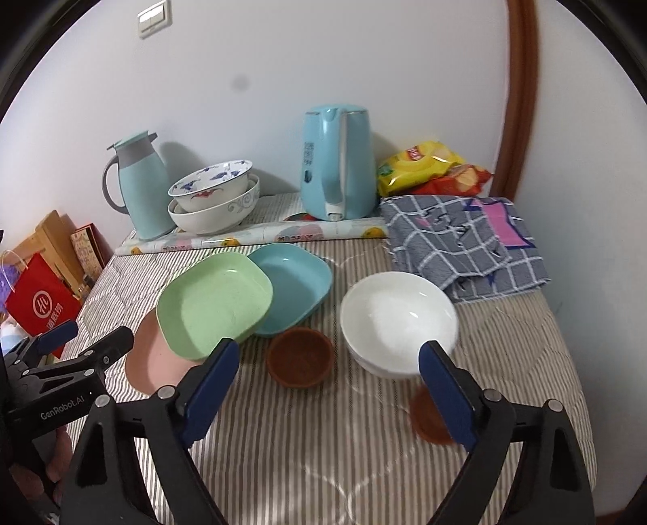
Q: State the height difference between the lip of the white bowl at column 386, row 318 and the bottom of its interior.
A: ~4.5 centimetres.
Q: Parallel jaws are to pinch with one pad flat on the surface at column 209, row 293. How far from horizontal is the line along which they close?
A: ~79°.
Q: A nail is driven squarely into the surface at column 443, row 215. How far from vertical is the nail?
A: ~39°.
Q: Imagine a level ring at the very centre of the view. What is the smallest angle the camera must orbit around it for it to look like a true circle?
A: ~47°.
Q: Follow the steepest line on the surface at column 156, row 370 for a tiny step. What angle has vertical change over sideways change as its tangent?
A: ~1°.
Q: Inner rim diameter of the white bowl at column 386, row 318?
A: ~11.3 centimetres.
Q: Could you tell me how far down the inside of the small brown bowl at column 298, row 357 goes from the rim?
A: ~2.1 centimetres.
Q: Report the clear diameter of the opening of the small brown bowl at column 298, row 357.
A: ~6.2 centimetres.
